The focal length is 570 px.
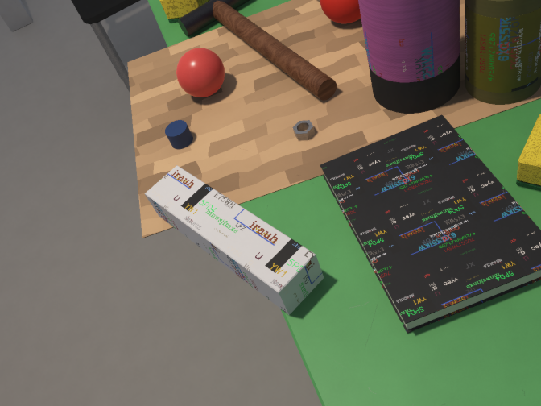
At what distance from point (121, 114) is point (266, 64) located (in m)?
1.516

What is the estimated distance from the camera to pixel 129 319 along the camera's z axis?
4.905 feet

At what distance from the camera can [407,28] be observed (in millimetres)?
499

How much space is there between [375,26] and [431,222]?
0.184 m

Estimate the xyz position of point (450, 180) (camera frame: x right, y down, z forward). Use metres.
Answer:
(0.153, -0.019, 0.489)

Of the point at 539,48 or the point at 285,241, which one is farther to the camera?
the point at 539,48

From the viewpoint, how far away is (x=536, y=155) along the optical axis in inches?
18.27

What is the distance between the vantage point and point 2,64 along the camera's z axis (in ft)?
8.543

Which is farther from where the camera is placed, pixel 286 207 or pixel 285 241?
pixel 286 207

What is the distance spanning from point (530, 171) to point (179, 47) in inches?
19.04

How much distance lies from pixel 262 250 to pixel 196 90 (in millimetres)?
261

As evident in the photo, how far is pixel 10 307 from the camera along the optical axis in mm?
1630

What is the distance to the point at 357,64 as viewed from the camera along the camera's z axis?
25.42 inches

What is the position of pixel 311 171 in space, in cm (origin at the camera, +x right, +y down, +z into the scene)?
(4.0, -3.1, 55.9)

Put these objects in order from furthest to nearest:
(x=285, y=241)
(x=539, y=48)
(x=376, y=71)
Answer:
(x=376, y=71) > (x=539, y=48) > (x=285, y=241)

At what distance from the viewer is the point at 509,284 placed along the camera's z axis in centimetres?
42.5

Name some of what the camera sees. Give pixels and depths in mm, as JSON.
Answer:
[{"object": "hammer", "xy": [259, 43], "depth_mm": 684}, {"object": "nut", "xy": [303, 126], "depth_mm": 596}, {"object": "ball", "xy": [200, 72], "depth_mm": 638}, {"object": "box", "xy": [237, 238], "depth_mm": 480}]

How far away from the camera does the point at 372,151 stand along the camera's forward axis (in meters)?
0.533
